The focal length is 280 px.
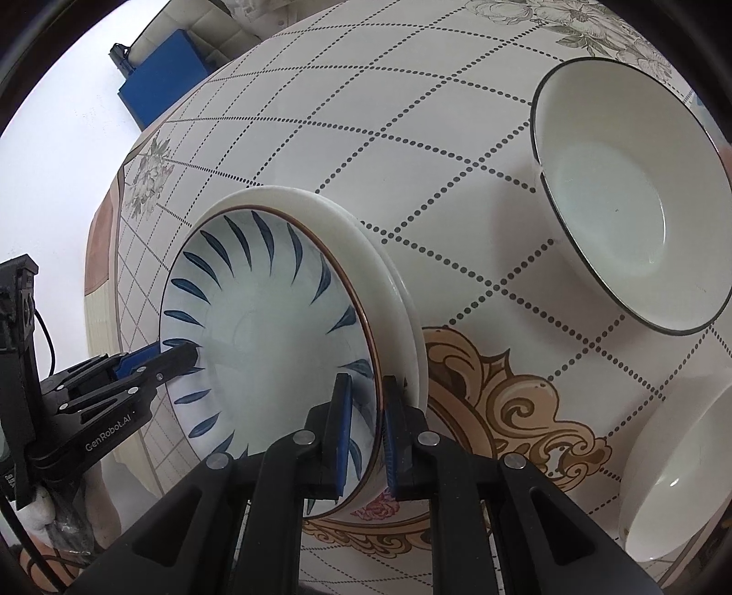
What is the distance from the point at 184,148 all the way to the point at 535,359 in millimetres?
381

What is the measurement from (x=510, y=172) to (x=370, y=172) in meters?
0.079

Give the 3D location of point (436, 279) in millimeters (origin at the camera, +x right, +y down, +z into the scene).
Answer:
(38, -16, 142)

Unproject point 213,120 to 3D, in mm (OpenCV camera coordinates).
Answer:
(-156, -199, 215)

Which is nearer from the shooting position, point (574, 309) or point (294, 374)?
point (574, 309)

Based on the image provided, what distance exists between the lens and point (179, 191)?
0.784ft

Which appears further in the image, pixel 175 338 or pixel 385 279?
pixel 175 338

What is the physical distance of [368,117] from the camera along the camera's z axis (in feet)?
0.489

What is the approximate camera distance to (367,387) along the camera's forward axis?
11.9cm

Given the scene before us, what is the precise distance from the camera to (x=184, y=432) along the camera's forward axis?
0.164 m

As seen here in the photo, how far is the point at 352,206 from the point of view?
158 millimetres

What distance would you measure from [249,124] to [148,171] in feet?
0.776

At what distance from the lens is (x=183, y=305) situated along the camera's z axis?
16.8cm

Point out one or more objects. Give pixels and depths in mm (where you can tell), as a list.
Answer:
- black-rimmed white bowl (627, 202)
- blue-leaf plate (270, 330): 154 mm
- plain white bowl (677, 481)
- pink rose (379, 505): 164 mm

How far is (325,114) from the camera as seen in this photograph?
161 mm

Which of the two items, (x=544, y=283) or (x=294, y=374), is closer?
(x=544, y=283)

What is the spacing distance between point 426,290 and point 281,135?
158 millimetres

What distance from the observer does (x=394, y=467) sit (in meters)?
0.067
